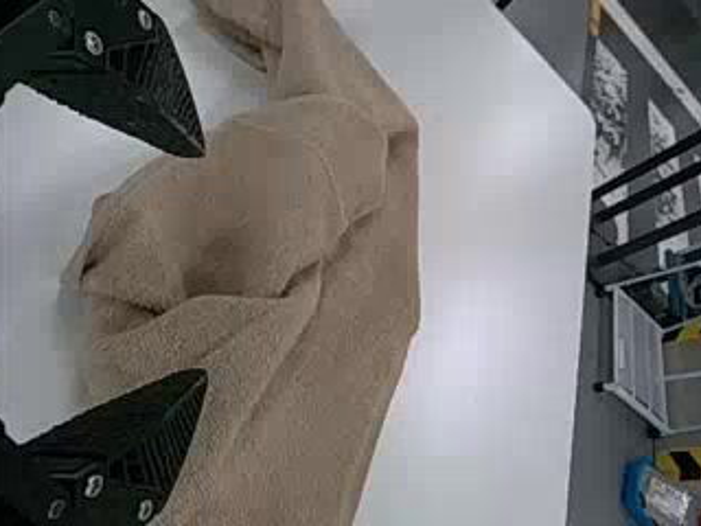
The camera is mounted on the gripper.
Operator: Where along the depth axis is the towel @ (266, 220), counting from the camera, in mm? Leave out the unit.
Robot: 313
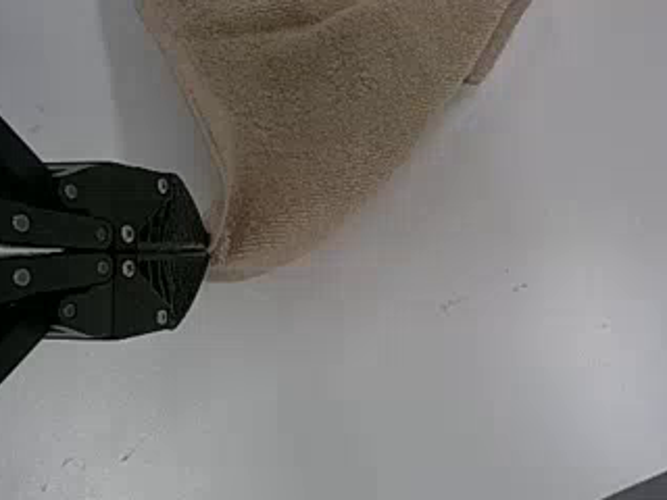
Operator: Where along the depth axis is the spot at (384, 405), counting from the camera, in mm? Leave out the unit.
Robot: 260
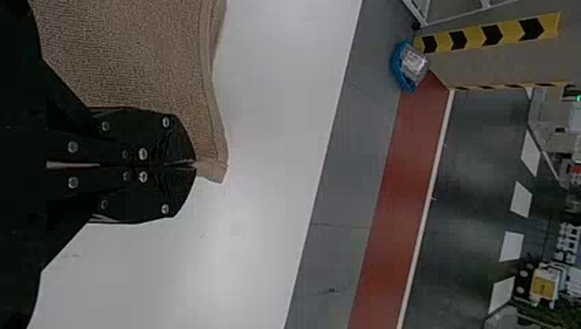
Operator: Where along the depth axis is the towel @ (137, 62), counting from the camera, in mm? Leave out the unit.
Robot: 229
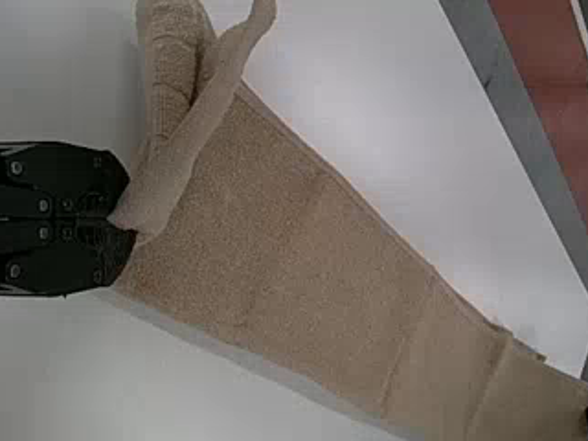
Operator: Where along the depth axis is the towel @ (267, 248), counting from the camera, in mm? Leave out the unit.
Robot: 326
